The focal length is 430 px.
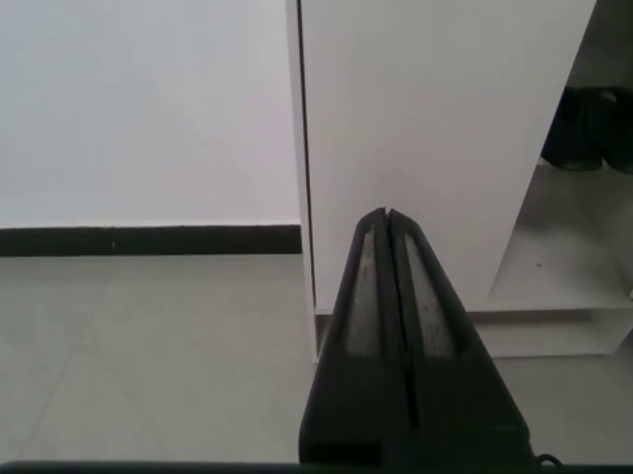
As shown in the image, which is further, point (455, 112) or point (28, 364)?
point (28, 364)

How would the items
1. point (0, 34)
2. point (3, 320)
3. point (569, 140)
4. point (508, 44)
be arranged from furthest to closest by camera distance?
1. point (3, 320)
2. point (0, 34)
3. point (569, 140)
4. point (508, 44)

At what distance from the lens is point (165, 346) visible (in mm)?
831

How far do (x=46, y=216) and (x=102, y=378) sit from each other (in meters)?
0.371

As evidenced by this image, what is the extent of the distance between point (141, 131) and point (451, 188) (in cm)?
57.3

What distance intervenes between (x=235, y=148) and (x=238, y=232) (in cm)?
19.7

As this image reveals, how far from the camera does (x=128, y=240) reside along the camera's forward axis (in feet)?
3.140

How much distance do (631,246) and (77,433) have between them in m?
0.975

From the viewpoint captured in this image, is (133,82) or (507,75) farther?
(133,82)

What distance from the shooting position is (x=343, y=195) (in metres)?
0.518

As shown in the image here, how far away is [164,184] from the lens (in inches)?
34.60

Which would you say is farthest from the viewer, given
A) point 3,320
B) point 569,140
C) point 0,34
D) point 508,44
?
point 3,320

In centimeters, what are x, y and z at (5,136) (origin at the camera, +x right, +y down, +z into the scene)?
(-55.3, -18.0, 82.0)

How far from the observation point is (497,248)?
1.904 ft

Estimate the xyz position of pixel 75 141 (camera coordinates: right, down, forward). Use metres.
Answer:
(-0.435, -0.173, 0.822)

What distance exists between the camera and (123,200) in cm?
90.5

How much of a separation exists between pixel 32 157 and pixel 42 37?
0.778ft

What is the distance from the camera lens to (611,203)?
2.488 ft

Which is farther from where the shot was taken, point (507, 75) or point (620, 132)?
point (620, 132)

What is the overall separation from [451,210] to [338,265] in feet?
0.554

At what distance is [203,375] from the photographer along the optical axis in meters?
0.787

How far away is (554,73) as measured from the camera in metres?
0.419

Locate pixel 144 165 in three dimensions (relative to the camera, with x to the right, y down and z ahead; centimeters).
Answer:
(-32.5, -13.6, 85.1)
